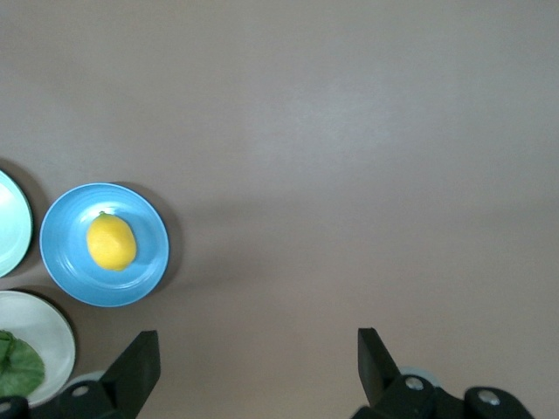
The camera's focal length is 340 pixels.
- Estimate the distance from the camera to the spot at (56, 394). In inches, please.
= 22.0
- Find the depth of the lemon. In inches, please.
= 19.0
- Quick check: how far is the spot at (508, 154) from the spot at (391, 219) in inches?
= 8.3
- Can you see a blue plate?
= Yep
